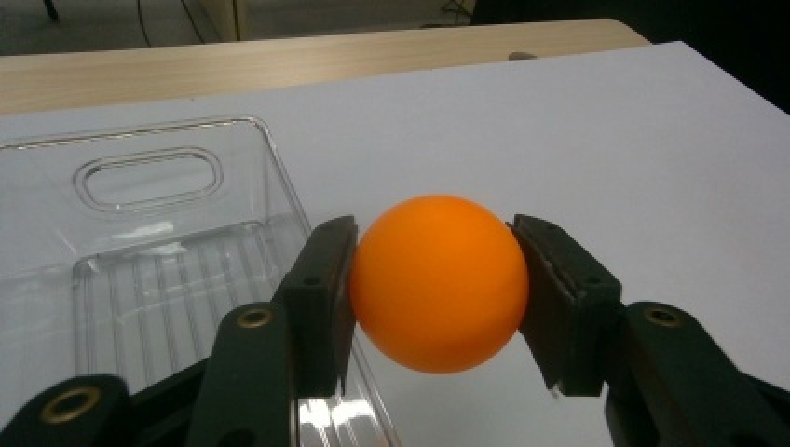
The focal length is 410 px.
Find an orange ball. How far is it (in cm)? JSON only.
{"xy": [440, 278], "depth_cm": 6.8}
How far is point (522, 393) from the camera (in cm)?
20.3
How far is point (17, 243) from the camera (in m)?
0.175
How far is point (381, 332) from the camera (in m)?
0.075
